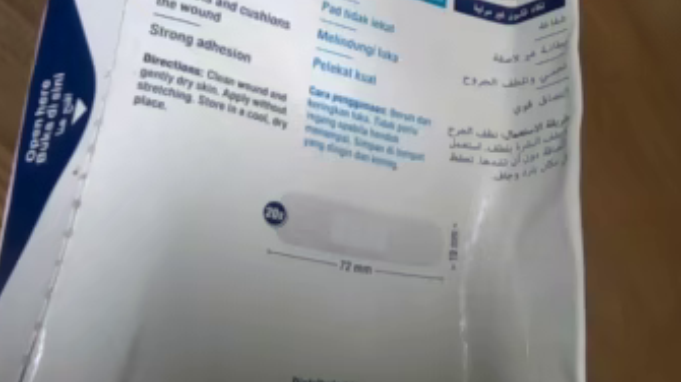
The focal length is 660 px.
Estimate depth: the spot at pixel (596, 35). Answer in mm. 357 millimeters
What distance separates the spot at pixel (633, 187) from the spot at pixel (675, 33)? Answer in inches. 3.9 inches
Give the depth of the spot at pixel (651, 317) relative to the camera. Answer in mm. 413 millimeters
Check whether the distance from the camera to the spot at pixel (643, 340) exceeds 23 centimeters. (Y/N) Y
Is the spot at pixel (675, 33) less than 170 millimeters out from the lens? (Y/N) N
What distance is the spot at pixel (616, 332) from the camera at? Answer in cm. 40.2 centimeters
